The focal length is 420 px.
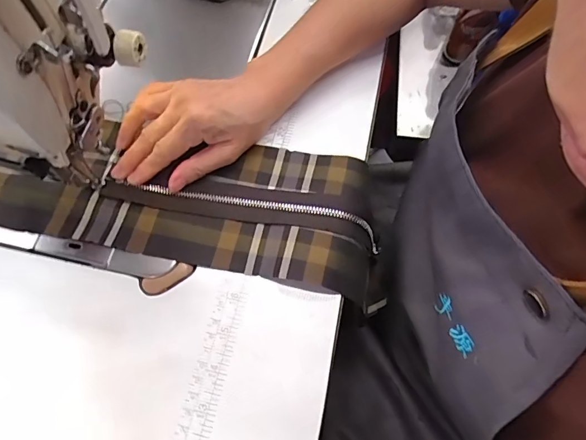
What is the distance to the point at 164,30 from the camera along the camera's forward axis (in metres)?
0.454

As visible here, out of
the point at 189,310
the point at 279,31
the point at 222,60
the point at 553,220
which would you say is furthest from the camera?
the point at 222,60

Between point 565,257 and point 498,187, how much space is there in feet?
0.165

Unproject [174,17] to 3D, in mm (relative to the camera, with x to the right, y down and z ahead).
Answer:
(-129, -220, 451)

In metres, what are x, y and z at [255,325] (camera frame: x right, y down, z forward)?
(-0.027, 0.074, 0.296)

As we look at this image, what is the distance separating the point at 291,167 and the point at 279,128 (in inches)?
1.59

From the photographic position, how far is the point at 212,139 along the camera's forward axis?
32.5 centimetres

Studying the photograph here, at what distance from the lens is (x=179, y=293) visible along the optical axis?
1.003ft

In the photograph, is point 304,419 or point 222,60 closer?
point 304,419

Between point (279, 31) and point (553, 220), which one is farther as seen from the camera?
point (279, 31)

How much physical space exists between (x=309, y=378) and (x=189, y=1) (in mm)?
397

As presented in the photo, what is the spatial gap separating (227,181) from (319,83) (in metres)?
0.125

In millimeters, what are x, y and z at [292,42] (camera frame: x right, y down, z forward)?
(-1, -155, 367)

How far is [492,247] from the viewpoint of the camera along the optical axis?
21.2 cm

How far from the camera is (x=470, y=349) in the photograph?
24.0 centimetres

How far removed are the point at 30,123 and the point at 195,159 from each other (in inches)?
5.27

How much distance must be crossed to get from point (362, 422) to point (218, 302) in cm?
19.6

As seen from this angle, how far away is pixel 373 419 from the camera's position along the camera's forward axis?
15.48 inches

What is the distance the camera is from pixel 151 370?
0.280 metres

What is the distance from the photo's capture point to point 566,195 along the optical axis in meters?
0.225

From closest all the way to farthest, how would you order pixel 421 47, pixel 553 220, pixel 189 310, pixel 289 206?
pixel 553 220 < pixel 189 310 < pixel 289 206 < pixel 421 47

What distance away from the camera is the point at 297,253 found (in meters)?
0.311

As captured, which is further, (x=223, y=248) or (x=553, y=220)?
(x=223, y=248)
